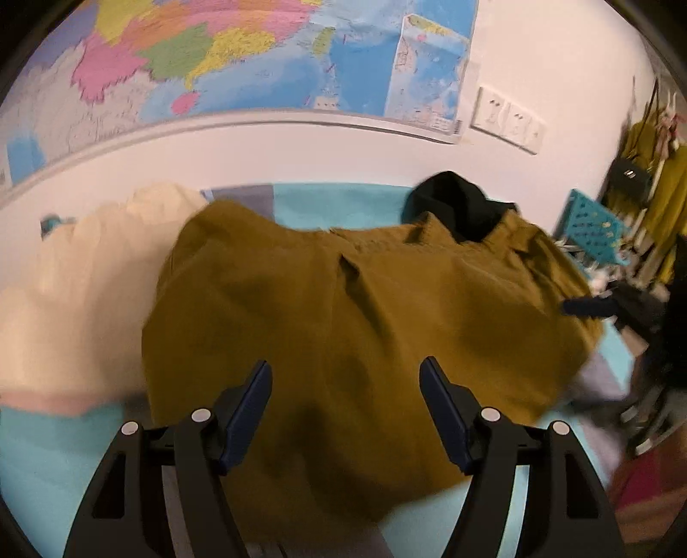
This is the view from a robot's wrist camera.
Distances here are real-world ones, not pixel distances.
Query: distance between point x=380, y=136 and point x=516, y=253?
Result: 25.8 centimetres
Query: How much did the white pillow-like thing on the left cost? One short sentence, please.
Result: The photo can't tell me its price.
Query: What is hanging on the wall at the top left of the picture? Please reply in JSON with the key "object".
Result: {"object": "map"}
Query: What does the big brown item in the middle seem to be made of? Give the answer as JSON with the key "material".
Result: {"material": "fabric"}
